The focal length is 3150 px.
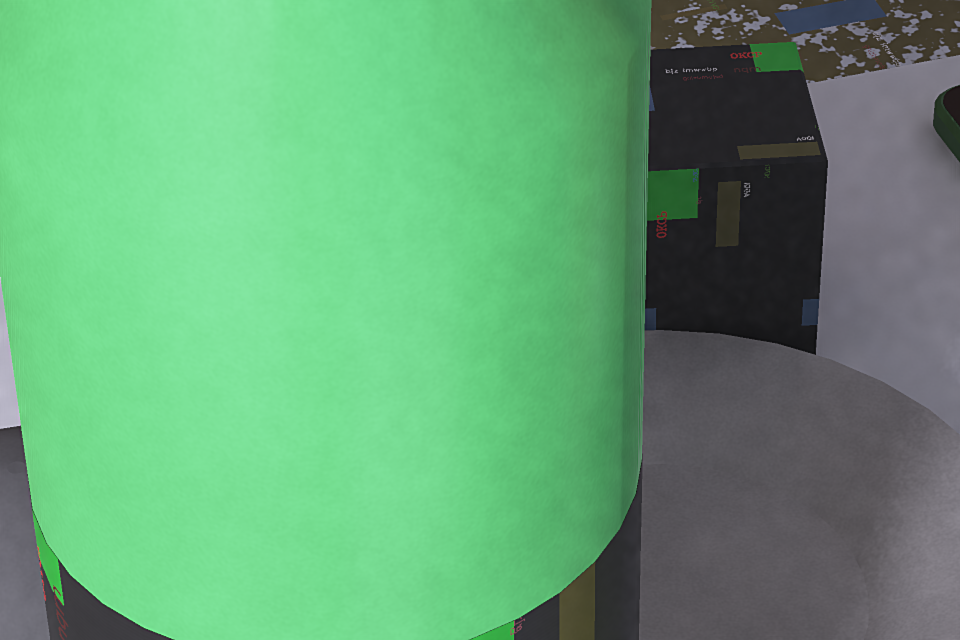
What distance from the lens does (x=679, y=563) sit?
65.5cm

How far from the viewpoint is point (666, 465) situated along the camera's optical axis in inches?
26.73

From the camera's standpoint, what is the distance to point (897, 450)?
66.9 centimetres

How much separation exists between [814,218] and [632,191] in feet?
0.93

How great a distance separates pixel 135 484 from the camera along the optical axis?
0.41 metres

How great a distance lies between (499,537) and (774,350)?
0.937 feet

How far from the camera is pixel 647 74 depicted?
406 millimetres

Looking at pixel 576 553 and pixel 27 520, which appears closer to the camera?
pixel 576 553

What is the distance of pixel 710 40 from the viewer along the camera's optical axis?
197.6 cm

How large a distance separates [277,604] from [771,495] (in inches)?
10.73

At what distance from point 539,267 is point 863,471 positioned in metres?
0.29

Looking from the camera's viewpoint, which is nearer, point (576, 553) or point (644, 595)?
point (576, 553)

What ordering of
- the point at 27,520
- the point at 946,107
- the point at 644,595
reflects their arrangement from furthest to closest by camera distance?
the point at 946,107
the point at 644,595
the point at 27,520

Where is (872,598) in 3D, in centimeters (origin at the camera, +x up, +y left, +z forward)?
(-5.7, -8.0, 64.5)

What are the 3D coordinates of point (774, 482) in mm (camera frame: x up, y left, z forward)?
(-35, -63, 673)

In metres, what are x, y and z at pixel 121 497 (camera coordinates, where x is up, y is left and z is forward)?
(-0.023, 0.047, 0.412)

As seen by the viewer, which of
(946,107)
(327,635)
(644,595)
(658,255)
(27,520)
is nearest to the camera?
(327,635)

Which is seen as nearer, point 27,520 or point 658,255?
point 27,520

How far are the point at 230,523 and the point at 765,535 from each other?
0.894 feet

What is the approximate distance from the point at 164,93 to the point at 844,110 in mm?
438

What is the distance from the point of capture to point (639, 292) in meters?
0.42

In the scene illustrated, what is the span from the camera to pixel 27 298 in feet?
1.33

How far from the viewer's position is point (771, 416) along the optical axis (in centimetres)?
68.1
